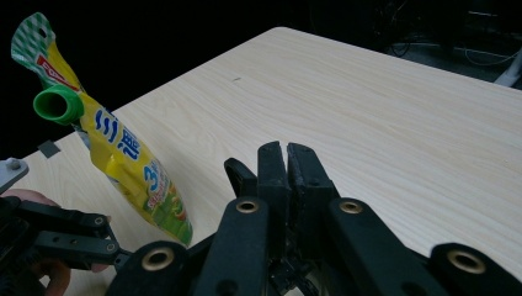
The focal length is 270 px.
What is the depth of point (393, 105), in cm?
38.1
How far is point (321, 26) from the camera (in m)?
1.461
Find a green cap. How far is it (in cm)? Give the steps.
Location: (57, 102)
Opposite edges: (45, 119), (73, 91)
Span in the image = sqrt((73 - 45)^2 + (119 - 91)^2) = 40 px
Actual span: about 2.1 cm
Depth = focal length * actual span / span in the image = 270 * 2.1 / 40 = 14.2 cm
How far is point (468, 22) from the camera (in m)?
1.680
